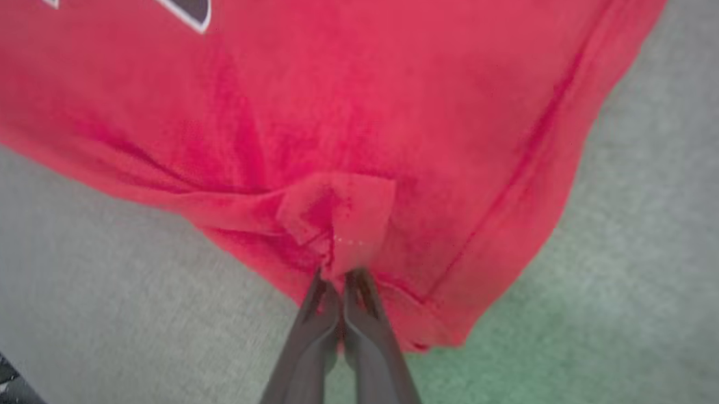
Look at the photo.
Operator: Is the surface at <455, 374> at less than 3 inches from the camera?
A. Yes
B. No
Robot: B.
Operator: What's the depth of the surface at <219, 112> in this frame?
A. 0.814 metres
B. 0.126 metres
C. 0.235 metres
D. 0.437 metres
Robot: B.
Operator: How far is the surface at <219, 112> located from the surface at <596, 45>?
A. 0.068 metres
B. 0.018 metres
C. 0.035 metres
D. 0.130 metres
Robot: D.
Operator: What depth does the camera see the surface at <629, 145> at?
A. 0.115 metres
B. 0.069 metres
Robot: A.
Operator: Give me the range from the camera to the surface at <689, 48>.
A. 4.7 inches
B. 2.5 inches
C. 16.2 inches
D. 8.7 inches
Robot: A.
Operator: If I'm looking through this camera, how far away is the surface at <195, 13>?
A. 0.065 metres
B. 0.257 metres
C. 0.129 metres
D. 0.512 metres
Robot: C.
